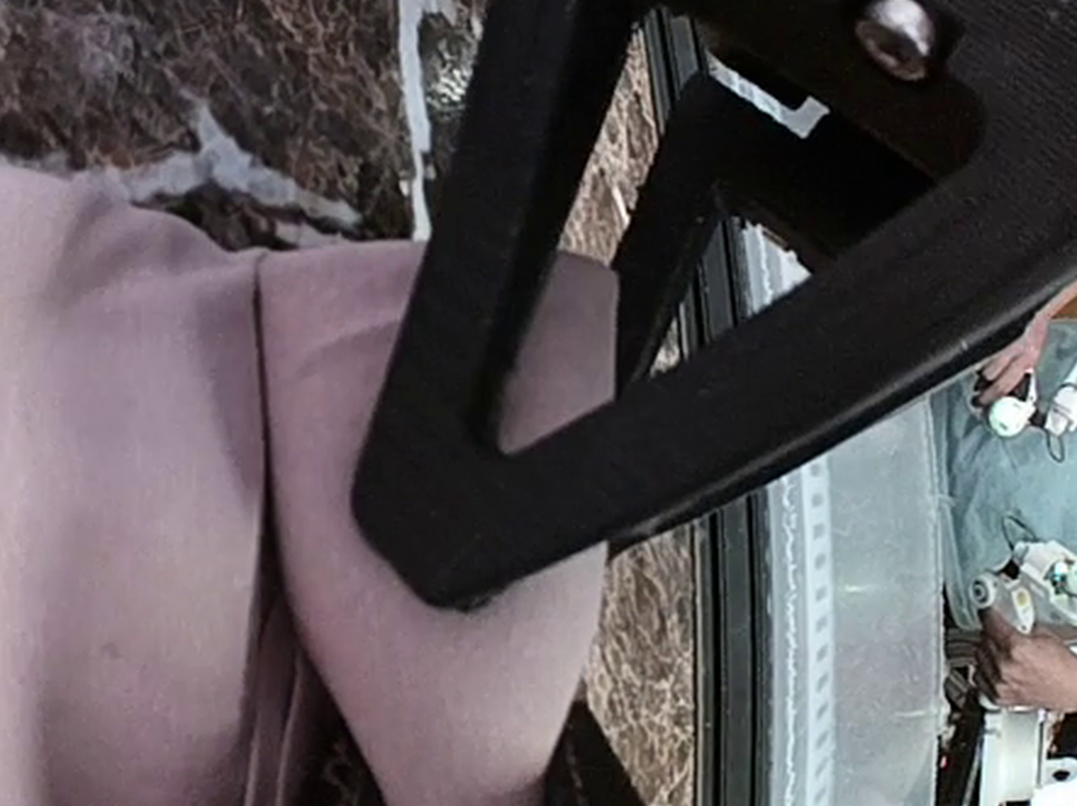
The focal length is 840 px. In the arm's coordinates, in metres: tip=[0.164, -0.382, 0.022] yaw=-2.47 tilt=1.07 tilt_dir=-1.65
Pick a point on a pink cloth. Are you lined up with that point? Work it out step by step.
Pink cloth: at (57, 405)
Going straight down, the gripper lands at: (381, 724)
Offset right in the picture ≈ -0.051 m
Offset up in the picture ≈ 0.037 m
Picture right, in the arm's axes = (cos(yaw), sin(yaw)) = (cos(-2.47), sin(-2.47)) = (-0.783, -0.622)
Picture up, in the arm's axes = (-sin(yaw), cos(yaw)) = (0.622, -0.783)
Move = offset right * picture right + offset up * picture up = -0.051 * (-0.783, -0.622) + 0.037 * (0.622, -0.783) = (0.063, 0.003) m
Target = tip + move = (0.164, -0.382) + (0.063, 0.003) = (0.227, -0.379) m
Distance to move = sqrt(0.063^2 + 0.003^2) = 0.063 m
Lined up (within 0.02 m)? 0.063 >= 0.02, so no
